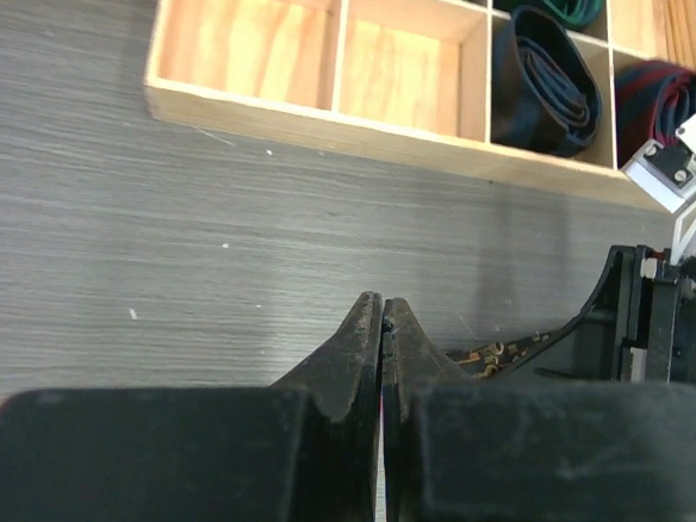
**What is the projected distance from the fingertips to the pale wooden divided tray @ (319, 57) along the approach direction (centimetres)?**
26.9

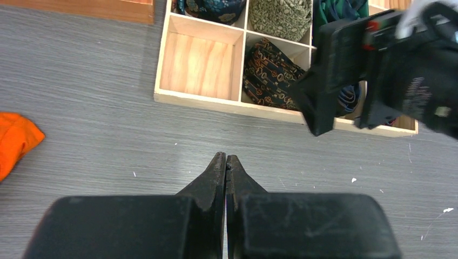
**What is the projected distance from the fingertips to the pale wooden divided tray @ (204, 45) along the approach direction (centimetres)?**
25.3

